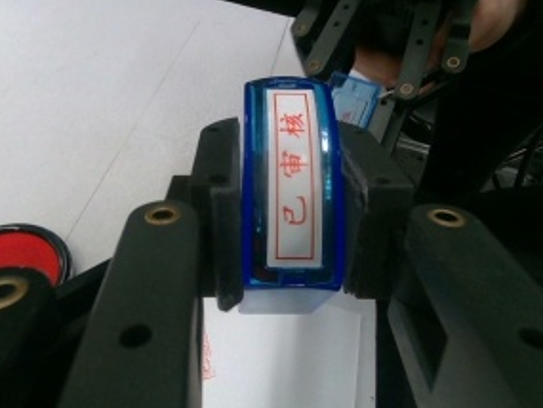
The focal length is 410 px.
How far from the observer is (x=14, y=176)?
27.0 cm

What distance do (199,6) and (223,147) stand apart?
1.383 ft

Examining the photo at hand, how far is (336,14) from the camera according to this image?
0.625 feet

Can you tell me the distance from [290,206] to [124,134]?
0.255m

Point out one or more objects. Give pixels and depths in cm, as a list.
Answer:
- blue stamp (294, 185): 9.7 cm

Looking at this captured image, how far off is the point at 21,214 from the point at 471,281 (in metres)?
0.268

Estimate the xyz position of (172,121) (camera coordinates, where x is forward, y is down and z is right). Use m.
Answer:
(0.335, -0.068, -0.082)

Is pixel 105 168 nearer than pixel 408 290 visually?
No

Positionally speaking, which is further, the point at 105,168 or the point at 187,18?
the point at 187,18

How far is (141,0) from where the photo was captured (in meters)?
0.442

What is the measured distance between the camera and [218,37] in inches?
16.83

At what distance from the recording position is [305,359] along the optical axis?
235 mm

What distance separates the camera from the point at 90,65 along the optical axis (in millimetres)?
359

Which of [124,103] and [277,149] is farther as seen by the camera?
[124,103]

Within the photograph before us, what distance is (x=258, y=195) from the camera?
9.7 cm

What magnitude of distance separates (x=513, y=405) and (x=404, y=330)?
3.6cm

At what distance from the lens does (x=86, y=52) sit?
369mm

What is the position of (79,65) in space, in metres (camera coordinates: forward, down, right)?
(0.356, -0.123, -0.172)
